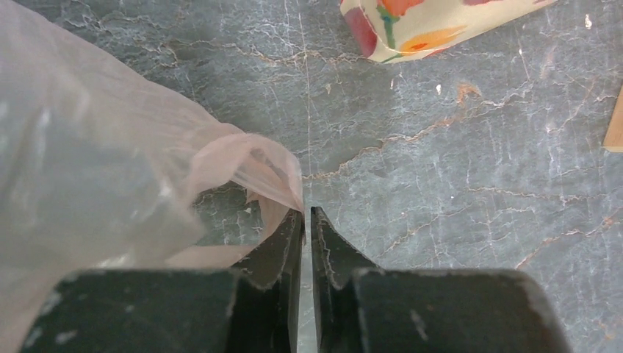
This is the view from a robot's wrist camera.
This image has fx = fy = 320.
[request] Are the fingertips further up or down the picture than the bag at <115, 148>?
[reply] down
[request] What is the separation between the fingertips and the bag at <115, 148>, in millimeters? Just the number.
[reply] 91
